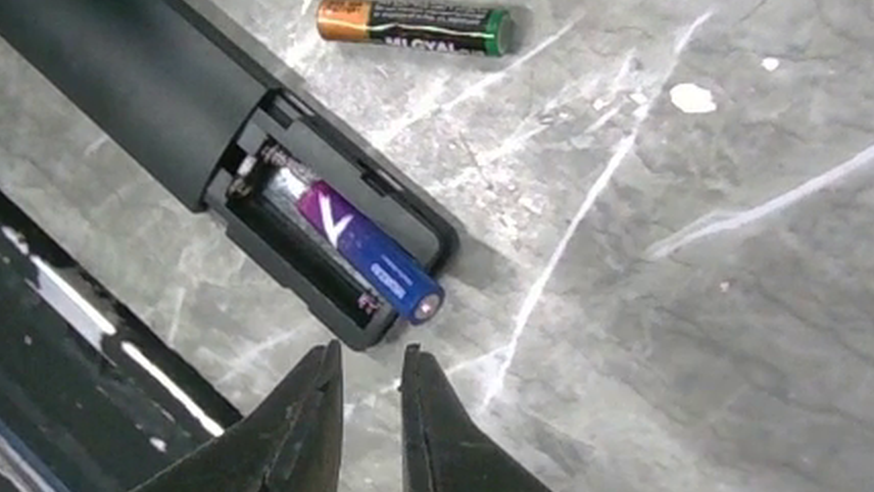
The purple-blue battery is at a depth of 19.2 centimetres.
